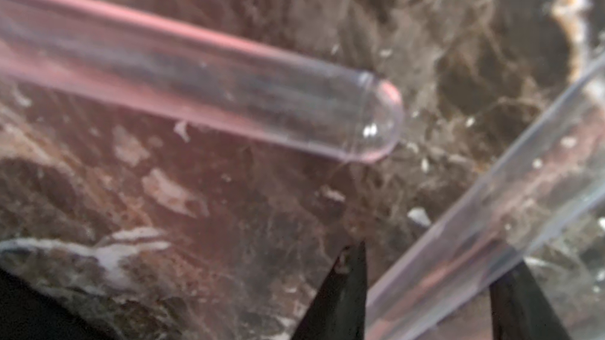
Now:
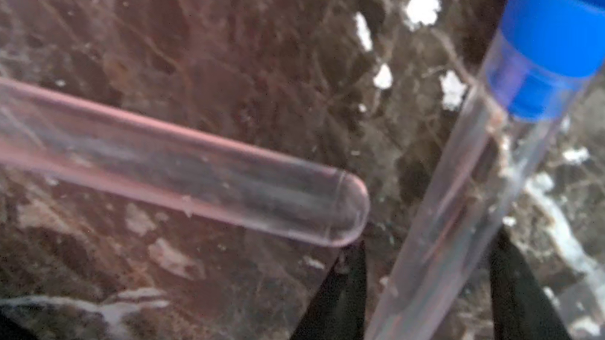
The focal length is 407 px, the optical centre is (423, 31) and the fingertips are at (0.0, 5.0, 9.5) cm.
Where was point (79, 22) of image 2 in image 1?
out of view
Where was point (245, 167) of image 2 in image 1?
[252, 71]
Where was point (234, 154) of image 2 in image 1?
[239, 55]
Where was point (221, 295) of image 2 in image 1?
[227, 234]
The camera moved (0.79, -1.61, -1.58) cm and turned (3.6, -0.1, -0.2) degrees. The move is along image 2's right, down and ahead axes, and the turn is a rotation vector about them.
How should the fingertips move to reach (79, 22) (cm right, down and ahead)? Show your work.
Match in image 1: out of view, so can't triangulate
Depth by eye ≈ 7.8 cm
Right of the camera = (x − centre x) × depth ÷ focal length = (79 − 423) × 7.8 ÷ 407 = -6.6 cm
Down from the camera = (y − centre y) × depth ÷ focal length = (22 − 31) × 7.8 ÷ 407 = -0.2 cm
Offset = (right, down, depth) − fingertips = (-6.6, -0.2, 7.8) − (0.0, 5.0, 9.5) = (-6.6, -5.2, -1.7) cm
Between the fingers? no
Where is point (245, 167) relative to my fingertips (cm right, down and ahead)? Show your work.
Match in image 1: (252, 71)
Lens distortion: small, but non-square pixels can throw off triangulation
Depth by eye ≈ 8.7 cm
Right of the camera ≈ -3.8 cm
Down from the camera ≈ 2.7 cm
Offset = (right, down, depth) − fingertips = (-3.8, 2.7, 8.7) − (0.0, 5.0, 9.5) = (-3.8, -2.3, -0.8) cm
Between the fingers? no
